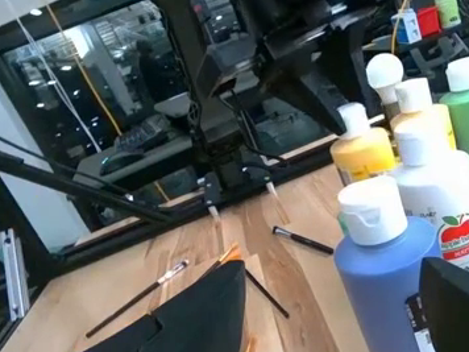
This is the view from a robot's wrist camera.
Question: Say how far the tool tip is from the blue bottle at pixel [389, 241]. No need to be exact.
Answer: approx. 89 millimeters

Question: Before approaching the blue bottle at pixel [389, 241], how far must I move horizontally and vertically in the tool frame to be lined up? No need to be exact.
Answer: right: 30 millimeters, down: 29 millimeters

